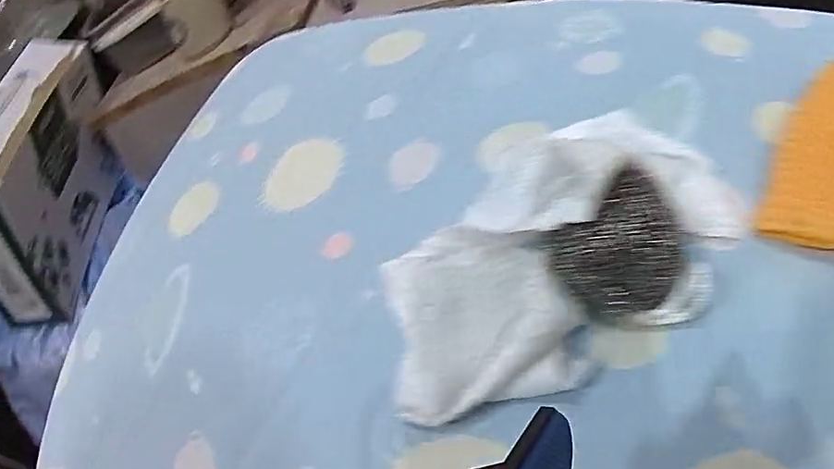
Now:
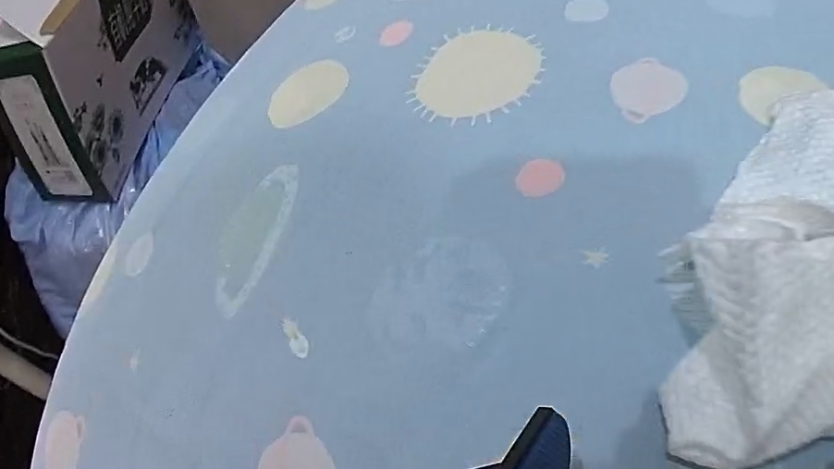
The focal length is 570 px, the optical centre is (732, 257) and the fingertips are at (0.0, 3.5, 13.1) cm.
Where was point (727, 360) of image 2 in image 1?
[415, 346]
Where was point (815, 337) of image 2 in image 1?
[479, 322]
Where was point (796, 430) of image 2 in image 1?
[477, 392]
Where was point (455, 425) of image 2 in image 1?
[285, 421]
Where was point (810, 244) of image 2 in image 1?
[457, 255]
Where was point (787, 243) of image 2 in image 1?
[438, 258]
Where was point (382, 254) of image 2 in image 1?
[243, 316]
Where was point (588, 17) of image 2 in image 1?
[381, 113]
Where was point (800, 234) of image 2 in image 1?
[454, 249]
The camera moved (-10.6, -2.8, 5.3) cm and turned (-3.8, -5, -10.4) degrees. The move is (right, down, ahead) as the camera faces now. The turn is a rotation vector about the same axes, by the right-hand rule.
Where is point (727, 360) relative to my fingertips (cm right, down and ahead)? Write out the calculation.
Same point in image 1: (415, 346)
Lens distortion: too large to triangulate
Estimated depth ≈ 16.4 cm
Right of the camera = (x − centre x) × depth / focal length = (727 − 732) × 16.4 / 570 = -0.1 cm
Down from the camera = (y − centre y) × depth / focal length = (360 − 257) × 16.4 / 570 = 3.0 cm
From the fingertips = (right, down, depth) − fingertips = (-0.1, 3.0, 16.4) − (0.0, 3.5, 13.1) = (-0.1, -0.5, 3.3) cm
Between the fingers? no
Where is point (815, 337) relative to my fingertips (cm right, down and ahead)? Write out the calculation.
Same point in image 1: (479, 322)
Lens distortion: too large to triangulate
Estimated depth ≈ 16.3 cm
Right of the camera = (x − centre x) × depth / focal length = (815 − 732) × 16.3 / 570 = 2.4 cm
Down from the camera = (y − centre y) × depth / focal length = (337 − 257) × 16.3 / 570 = 2.3 cm
From the fingertips = (right, down, depth) − fingertips = (2.4, 2.3, 16.3) − (0.0, 3.5, 13.1) = (2.4, -1.2, 3.2) cm
Between the fingers? no
